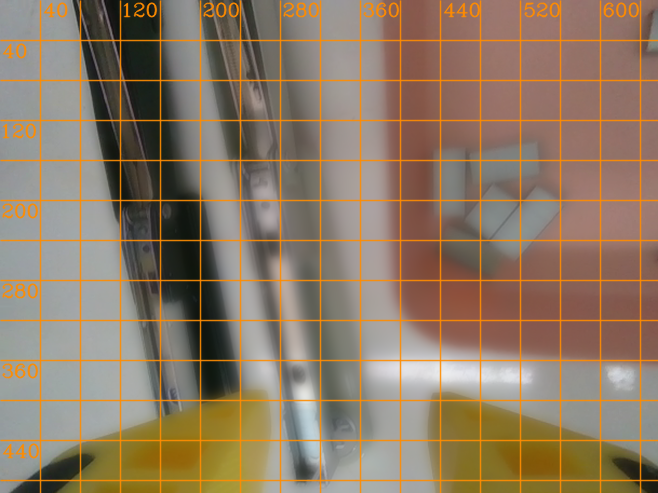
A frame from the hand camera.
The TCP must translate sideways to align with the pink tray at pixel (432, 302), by 3.1 cm right.
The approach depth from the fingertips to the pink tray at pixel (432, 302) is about 6.4 cm.
